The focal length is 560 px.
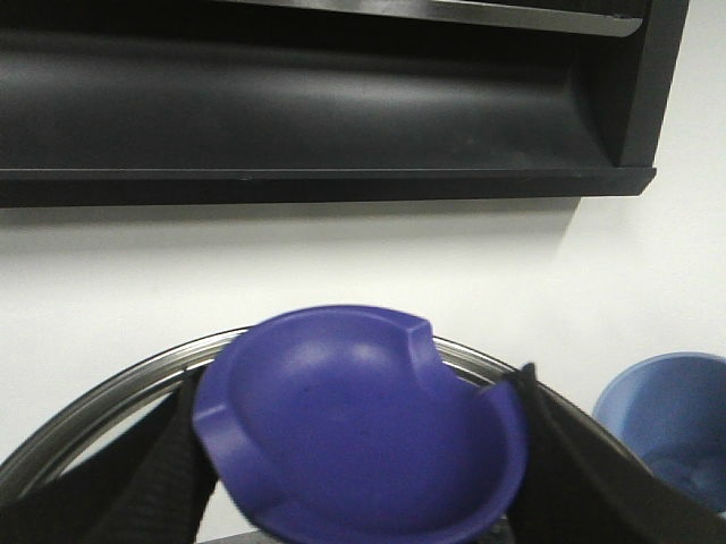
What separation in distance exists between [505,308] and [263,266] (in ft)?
0.755

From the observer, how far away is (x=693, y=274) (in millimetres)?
583

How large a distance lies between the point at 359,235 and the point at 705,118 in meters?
0.359

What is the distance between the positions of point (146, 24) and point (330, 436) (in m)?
0.326

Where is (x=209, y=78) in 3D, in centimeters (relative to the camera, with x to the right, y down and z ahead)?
(-10.0, -11.0, 36.3)

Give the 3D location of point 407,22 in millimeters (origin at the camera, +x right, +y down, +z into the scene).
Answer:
(32, -163, 403)

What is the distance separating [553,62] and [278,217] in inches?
9.92

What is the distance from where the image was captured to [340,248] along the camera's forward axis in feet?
1.495

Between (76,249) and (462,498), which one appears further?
(76,249)

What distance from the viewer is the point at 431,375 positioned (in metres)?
0.113

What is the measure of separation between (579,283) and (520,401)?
0.475 meters

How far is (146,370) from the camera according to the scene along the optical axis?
0.742 ft

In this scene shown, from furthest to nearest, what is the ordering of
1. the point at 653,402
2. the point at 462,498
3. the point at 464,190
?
1. the point at 464,190
2. the point at 653,402
3. the point at 462,498

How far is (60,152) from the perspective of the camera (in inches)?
12.78

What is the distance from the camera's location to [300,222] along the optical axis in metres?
0.439

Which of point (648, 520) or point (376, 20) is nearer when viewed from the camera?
point (648, 520)

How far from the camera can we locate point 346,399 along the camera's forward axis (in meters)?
0.111

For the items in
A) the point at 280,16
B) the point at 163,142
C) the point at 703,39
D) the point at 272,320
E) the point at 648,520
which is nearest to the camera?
the point at 648,520

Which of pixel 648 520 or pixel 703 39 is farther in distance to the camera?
pixel 703 39

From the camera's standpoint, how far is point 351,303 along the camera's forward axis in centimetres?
46.9

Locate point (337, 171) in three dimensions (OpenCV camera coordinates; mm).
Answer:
(-17, -51, 368)

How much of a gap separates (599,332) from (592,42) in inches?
10.97

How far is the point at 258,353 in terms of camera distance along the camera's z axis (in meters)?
0.112
